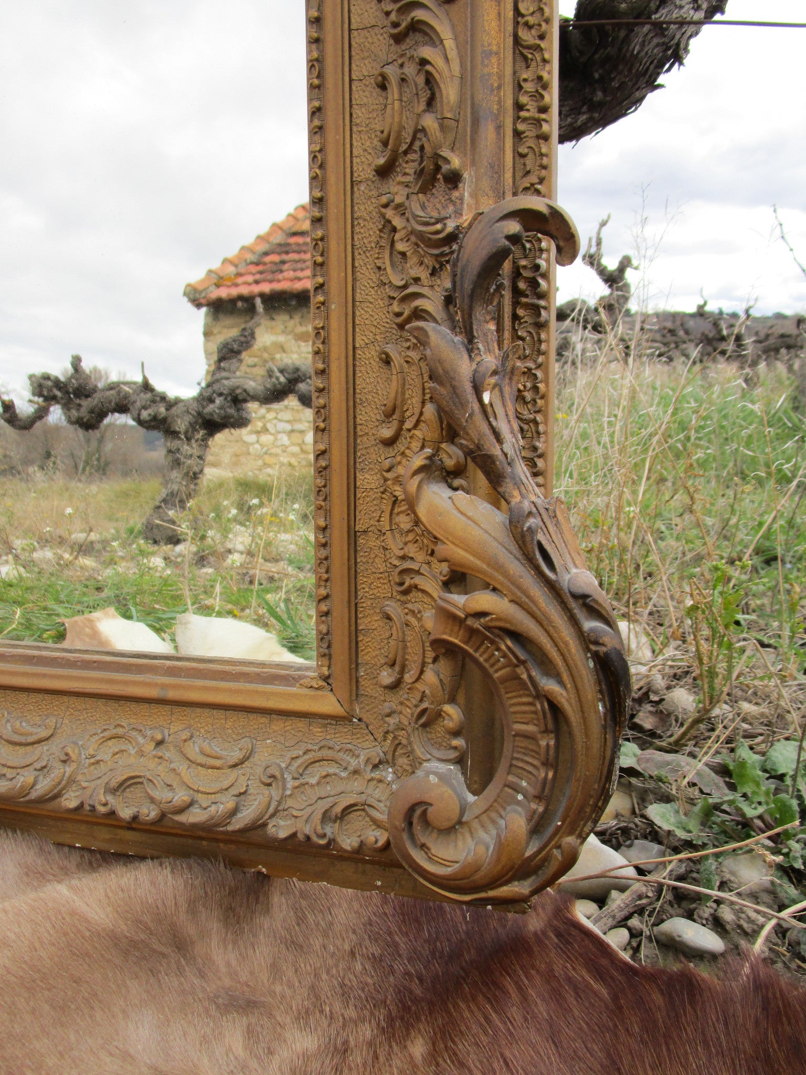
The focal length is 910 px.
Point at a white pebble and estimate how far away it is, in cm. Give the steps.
Position in the image: (689, 937)
Endpoints: (656, 928), (723, 948)
Apparent span = sqrt((723 - 656)**2 + (948 - 928)**2) = 70 px
Real span ~ 4.0 cm
Distance = focal length * real span / apparent span = 910 * 4.0 / 70 = 52.0 cm
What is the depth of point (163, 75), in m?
0.573
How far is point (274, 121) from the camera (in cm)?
54.6
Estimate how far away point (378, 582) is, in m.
0.501
